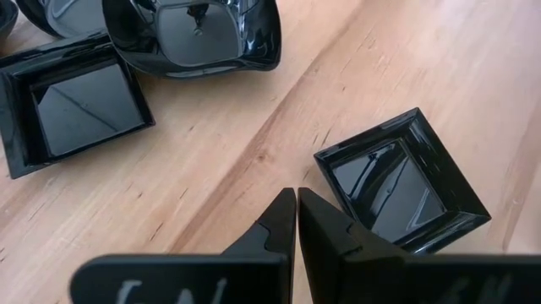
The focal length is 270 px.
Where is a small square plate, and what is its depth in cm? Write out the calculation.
Position in the image: (402, 190)
Edges: (367, 130), (439, 249)
Span in the image = sqrt((439 - 367)^2 + (249 - 130)^2) = 139 px
True span: about 6.5 cm
Distance = focal length * true span / span in the image = 270 * 6.5 / 139 = 12.6 cm
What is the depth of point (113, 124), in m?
0.139
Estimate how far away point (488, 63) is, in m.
0.172
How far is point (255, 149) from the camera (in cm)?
14.4
